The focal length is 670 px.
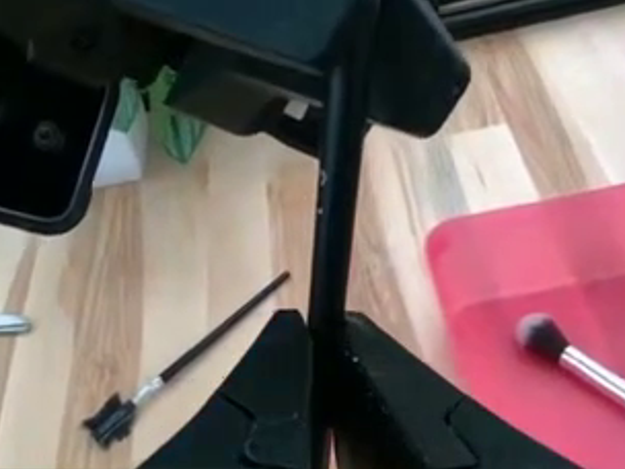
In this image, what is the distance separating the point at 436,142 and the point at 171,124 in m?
0.19

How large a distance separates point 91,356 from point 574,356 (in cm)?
28.3

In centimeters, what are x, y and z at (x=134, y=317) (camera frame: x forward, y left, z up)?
(43.3, 11.7, -5.5)

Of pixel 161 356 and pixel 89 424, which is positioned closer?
pixel 89 424

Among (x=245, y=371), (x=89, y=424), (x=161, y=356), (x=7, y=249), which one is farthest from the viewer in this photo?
(x=7, y=249)

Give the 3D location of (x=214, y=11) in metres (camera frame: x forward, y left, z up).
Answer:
(0.086, 0.013, 0.029)

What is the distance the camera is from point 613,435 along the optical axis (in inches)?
13.22

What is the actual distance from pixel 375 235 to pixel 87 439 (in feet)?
0.71

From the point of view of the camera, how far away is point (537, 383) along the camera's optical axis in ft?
1.18

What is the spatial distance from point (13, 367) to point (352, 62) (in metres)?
0.41

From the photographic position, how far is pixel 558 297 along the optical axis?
1.273 feet

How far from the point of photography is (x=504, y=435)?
0.07 meters

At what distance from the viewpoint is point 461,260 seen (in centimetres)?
36.4

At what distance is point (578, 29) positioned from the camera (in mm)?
538

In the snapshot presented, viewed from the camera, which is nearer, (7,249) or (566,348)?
(566,348)

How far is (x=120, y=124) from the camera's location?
442 millimetres

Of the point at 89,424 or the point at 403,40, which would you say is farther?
the point at 89,424

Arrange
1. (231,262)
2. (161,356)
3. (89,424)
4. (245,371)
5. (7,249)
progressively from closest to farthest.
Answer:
(245,371) → (89,424) → (161,356) → (231,262) → (7,249)

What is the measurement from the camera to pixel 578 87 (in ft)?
1.63

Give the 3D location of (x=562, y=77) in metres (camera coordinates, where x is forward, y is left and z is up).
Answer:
(0.506, -0.183, 0.116)

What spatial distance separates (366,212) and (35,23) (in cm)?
35.3

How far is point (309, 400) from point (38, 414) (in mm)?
375

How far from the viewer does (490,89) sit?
0.51 meters
